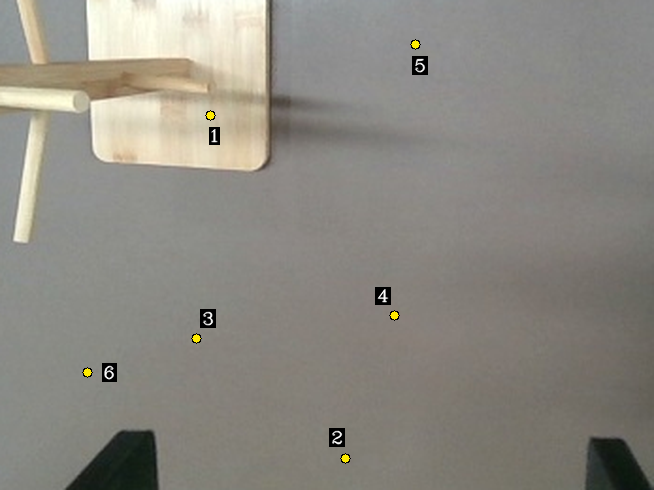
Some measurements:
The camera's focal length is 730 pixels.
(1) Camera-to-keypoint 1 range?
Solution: Maybe 65.8 cm.
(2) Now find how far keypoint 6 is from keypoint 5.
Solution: About 45.2 cm apart.
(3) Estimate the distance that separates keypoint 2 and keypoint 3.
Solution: They're about 18.7 cm apart.
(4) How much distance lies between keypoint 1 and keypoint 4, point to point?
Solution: My estimate is 24.6 cm.
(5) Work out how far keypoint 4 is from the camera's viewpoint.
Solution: It's roughly 68.3 cm from the lens.
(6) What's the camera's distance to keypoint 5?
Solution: Maybe 61.5 cm.
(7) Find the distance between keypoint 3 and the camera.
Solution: That's 72.8 cm.
